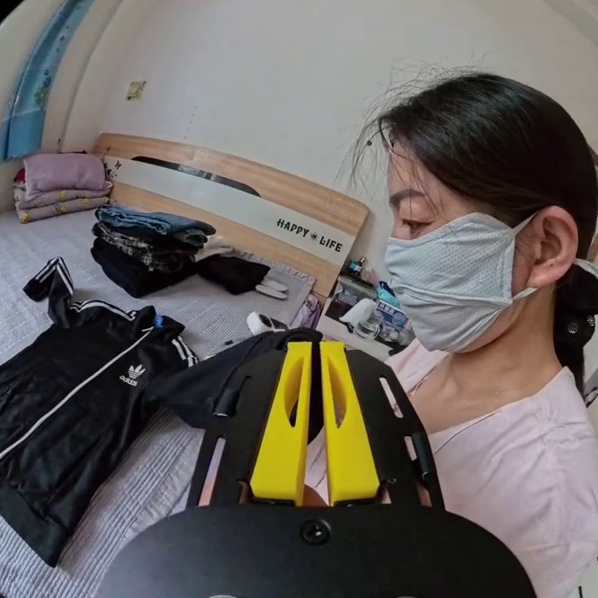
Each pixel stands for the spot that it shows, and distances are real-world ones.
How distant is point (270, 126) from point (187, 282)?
approx 40.5 inches

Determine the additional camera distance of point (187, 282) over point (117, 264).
8.9 inches.

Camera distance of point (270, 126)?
Point (270, 126) sits about 52.8 inches away.

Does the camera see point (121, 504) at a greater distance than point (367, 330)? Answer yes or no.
no

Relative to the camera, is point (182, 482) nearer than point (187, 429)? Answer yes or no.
yes

